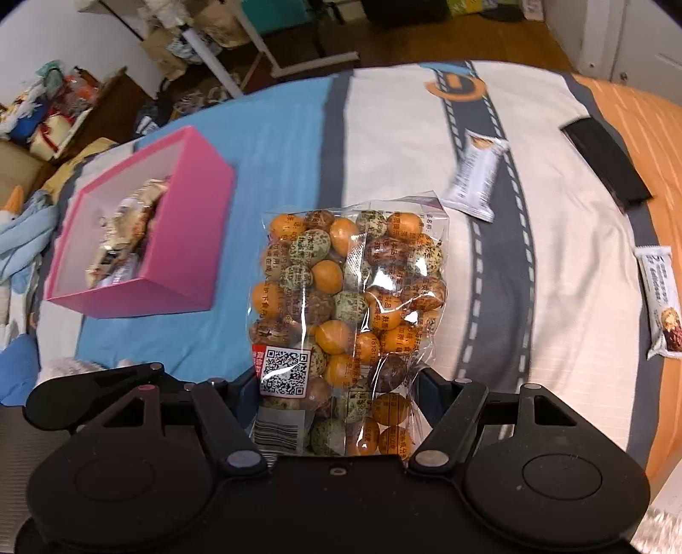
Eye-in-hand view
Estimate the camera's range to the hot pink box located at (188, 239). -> 31.3 cm.
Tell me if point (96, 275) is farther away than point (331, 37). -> No.
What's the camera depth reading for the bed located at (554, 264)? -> 22.8 cm.
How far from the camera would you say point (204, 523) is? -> 3.9 cm.
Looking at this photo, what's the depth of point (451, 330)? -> 25.0 cm.
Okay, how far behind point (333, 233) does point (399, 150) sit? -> 19.4 cm.
